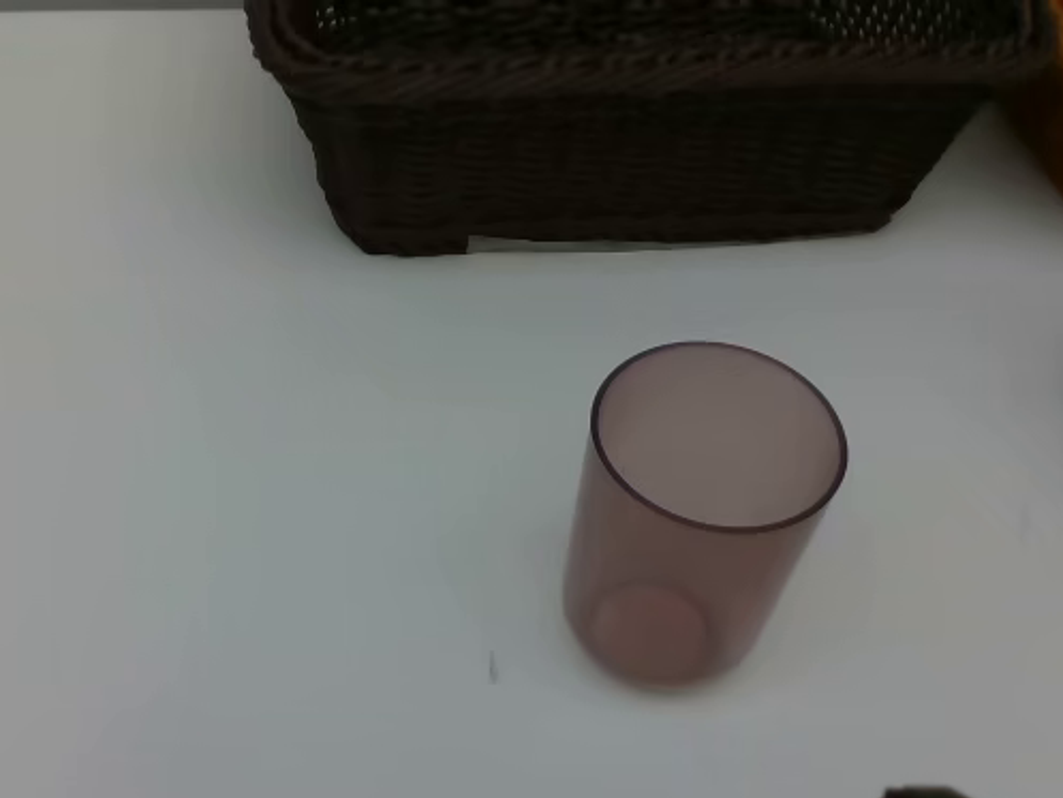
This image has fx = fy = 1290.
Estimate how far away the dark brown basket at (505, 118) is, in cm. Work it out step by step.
True span ≈ 24.7 cm
Edge pixels: (302, 127), (959, 127)
Span in pixels = 959 - 302 = 657 px
Depth = focal length × true span / span in pixels = 1290 × 24.7 / 657 = 48.5 cm
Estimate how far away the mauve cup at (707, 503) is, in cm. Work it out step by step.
True span ≈ 10.4 cm
Edge pixels: (679, 683), (733, 347)
Span in pixels = √((733 - 679)² + (683 - 347)²) = 340 px
Depth = focal length × true span / span in pixels = 1290 × 10.4 / 340 = 39.5 cm
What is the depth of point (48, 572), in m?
0.43
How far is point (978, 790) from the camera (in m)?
0.39
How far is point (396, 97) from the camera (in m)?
0.45
